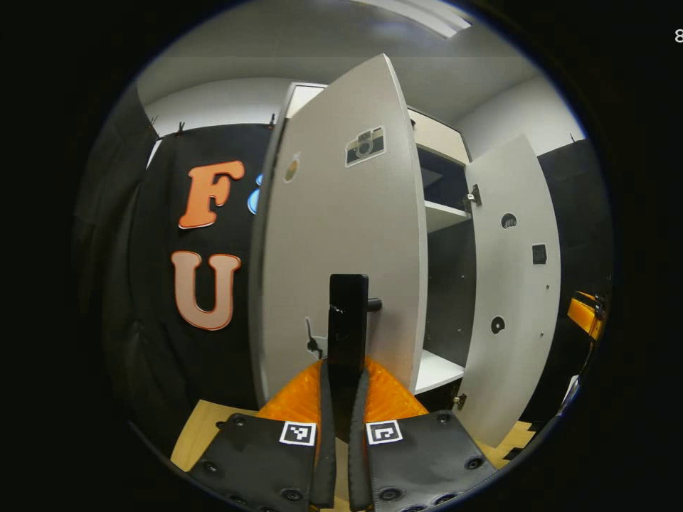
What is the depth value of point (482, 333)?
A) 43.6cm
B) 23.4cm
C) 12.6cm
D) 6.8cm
A) 43.6cm
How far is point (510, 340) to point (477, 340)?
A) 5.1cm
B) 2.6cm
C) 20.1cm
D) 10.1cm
D) 10.1cm
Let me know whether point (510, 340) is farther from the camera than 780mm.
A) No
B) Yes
A) No
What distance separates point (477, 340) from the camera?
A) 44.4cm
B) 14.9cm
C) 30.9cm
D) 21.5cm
A) 44.4cm
